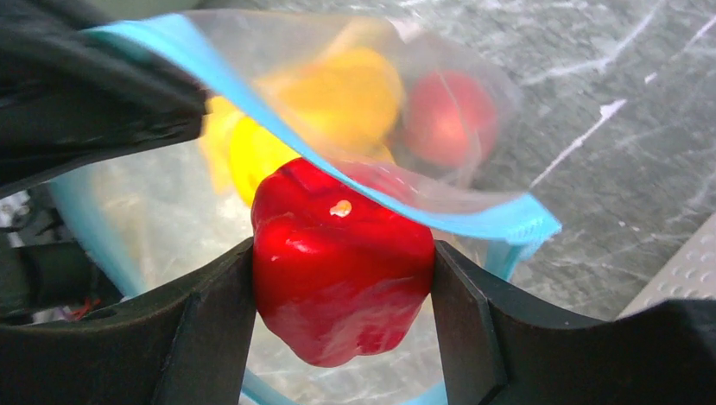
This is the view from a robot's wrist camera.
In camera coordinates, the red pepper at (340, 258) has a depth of 12.1 centimetres.
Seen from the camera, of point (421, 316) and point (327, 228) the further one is point (421, 316).
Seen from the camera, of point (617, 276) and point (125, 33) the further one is point (617, 276).
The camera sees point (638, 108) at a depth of 29.1 centimetres.
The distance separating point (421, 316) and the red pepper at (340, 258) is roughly 22.7 centimetres.
